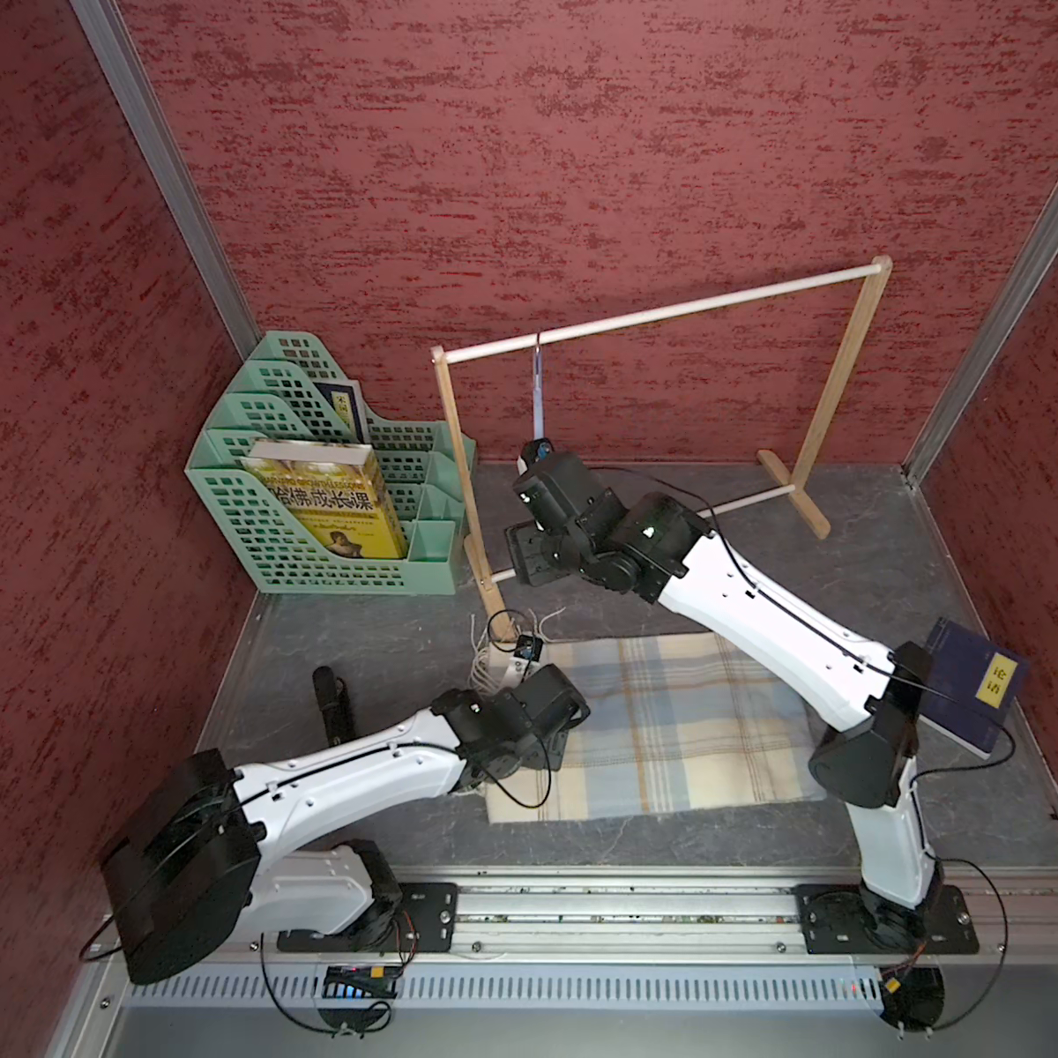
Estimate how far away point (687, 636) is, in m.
0.992
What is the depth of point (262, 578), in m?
1.023
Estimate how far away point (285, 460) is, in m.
0.853
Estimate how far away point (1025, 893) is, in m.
0.789
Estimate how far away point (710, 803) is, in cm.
82.7
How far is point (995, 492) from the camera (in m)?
1.045
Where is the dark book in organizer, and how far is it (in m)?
(345, 398), 1.104 m
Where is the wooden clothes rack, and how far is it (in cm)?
(801, 491), 117.9 cm
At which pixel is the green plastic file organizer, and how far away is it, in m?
(308, 490), 0.896 m
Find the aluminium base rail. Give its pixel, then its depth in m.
(506, 921), 0.769 m
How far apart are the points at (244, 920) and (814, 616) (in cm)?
49.9
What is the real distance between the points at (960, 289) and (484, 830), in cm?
105.1
